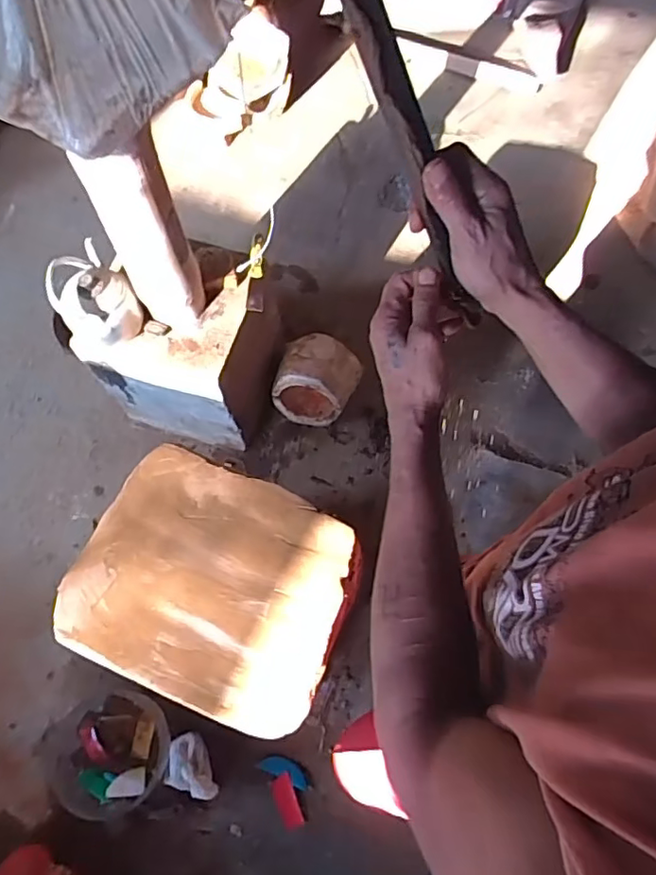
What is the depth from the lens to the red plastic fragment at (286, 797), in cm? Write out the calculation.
Edge pixels: (278, 776), (297, 829)
Actual size across the view ≈ 12.7 cm
Size in pixels = √((297 − 278)² + (829 − 776)²) = 56 px
Focal length ≈ 560 px
Distance from the camera = focal length × actual size / size in pixels = 560 × 12.7 / 56 = 127.0 cm
